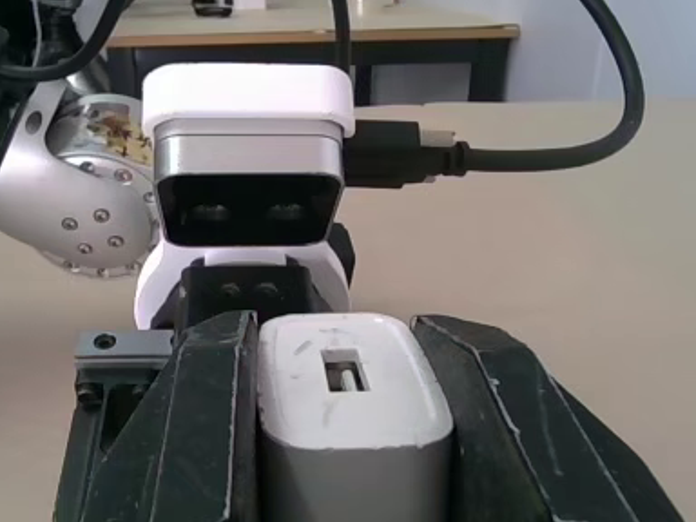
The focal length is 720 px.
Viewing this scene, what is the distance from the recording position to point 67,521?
0.520 feet

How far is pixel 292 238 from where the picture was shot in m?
0.187

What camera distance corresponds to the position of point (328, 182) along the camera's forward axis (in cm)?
16.2

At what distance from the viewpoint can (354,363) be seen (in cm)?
8.9

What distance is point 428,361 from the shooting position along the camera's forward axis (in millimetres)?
90

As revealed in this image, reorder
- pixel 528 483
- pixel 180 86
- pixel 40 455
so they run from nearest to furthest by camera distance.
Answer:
1. pixel 528 483
2. pixel 180 86
3. pixel 40 455

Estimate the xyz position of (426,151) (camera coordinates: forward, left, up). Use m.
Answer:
(0.190, -0.020, 0.029)

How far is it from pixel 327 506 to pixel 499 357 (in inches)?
0.96

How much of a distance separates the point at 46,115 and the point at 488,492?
21.8 centimetres

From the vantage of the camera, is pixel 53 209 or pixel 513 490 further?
pixel 53 209

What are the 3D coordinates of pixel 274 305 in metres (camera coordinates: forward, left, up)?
(0.191, 0.020, -0.012)

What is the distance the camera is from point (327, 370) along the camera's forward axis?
8.9cm

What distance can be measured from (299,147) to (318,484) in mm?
97

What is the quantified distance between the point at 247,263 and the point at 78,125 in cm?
9.6

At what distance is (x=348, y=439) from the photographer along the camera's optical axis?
0.245 ft

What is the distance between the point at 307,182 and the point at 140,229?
111 mm

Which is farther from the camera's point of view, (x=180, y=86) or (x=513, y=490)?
(x=180, y=86)

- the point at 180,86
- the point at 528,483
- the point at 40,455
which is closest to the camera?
the point at 528,483

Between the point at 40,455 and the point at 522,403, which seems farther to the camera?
the point at 40,455

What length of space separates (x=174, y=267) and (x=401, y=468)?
14.1cm

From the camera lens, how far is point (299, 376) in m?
0.085

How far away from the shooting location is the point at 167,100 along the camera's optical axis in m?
0.153

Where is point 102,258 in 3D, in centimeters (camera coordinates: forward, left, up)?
(25.5, 9.0, 0.1)
